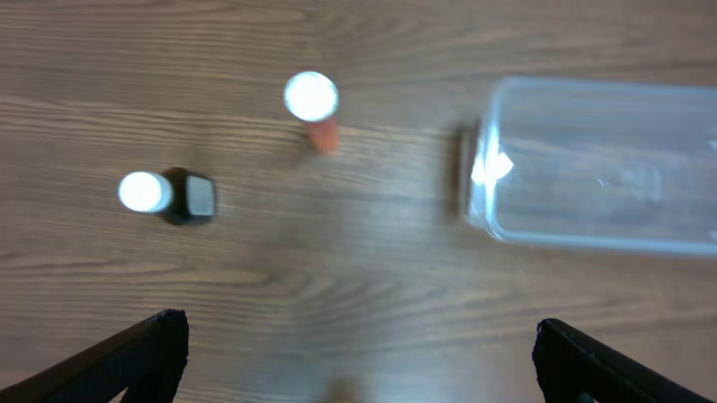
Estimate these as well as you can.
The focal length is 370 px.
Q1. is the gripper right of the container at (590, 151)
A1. No

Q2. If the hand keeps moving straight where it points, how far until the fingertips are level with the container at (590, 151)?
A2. 299 millimeters

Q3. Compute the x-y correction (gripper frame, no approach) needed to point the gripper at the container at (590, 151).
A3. Right: 246 millimeters, down: 48 millimeters

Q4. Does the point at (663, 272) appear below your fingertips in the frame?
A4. No

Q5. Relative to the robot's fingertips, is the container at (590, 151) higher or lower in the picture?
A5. Higher

